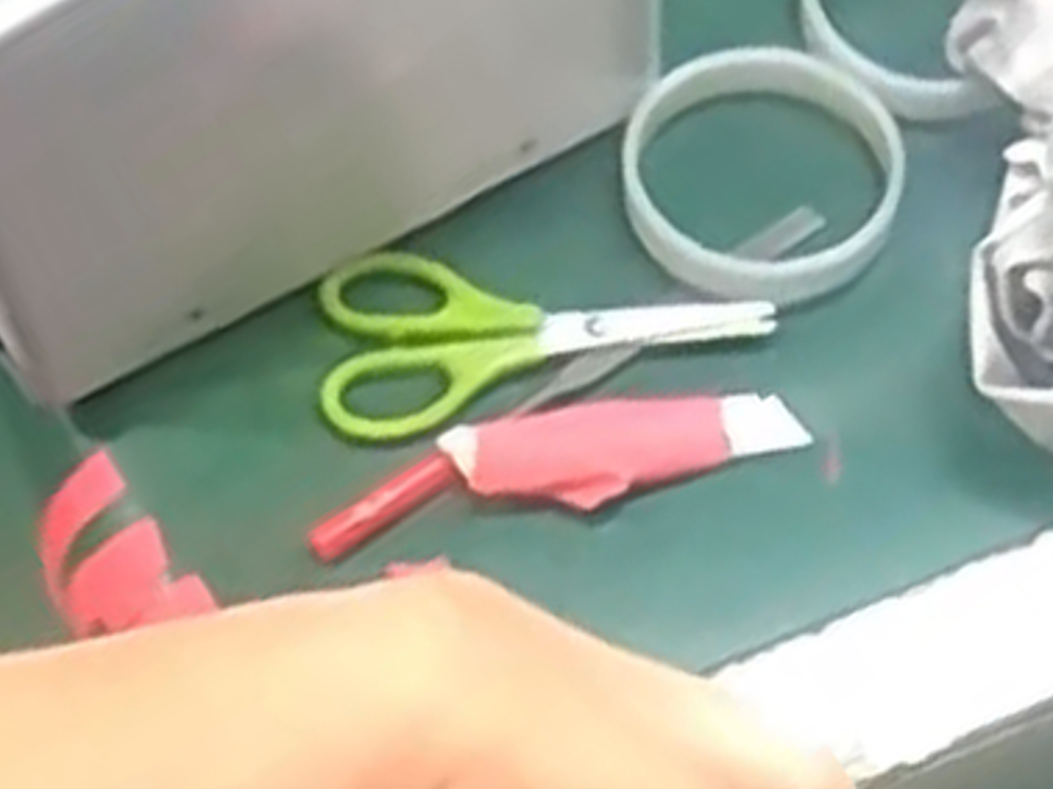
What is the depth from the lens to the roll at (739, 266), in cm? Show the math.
Opposite edges: (620, 175), (905, 175)
True size across the line of sight ≈ 8.6 cm
Size in the image = 905 - 620 = 285 px
Focal length ≈ 2050 px
Distance = focal length × true size / size in the image = 2050 × 8.6 / 285 = 61.9 cm
